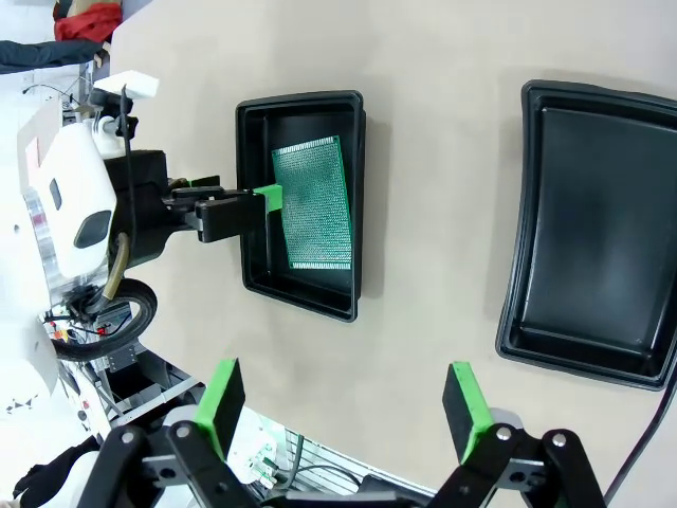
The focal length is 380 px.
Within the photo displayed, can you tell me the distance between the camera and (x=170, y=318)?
561mm

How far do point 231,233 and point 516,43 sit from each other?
0.258 meters

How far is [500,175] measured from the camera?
0.824ft

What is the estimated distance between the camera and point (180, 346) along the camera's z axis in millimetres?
566

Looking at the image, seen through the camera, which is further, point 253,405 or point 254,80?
point 253,405

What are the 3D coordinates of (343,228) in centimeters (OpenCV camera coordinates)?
(0.4, -3.2, 33.6)

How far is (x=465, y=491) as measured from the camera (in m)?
0.071

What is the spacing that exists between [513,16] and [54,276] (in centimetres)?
35.8

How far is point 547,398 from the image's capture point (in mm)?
267

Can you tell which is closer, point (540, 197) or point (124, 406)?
point (540, 197)

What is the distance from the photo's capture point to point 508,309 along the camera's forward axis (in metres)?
0.241

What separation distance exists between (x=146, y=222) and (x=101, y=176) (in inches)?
2.61

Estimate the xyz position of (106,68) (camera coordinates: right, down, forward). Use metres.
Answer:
(-1.690, -1.428, 2.125)

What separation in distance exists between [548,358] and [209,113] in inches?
16.36

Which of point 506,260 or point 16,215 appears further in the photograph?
point 506,260

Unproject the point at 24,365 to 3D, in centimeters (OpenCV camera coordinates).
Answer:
(-21.5, 7.0, 18.9)

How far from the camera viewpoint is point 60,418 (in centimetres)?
208.6

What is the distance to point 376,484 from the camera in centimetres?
57.8

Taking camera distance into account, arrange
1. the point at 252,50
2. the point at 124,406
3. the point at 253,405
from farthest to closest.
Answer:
the point at 124,406 → the point at 253,405 → the point at 252,50

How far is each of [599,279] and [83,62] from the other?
311.3 cm

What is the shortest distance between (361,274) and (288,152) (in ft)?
0.447

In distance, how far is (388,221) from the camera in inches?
12.27

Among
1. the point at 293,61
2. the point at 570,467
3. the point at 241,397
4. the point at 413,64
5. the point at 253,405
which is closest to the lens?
the point at 570,467
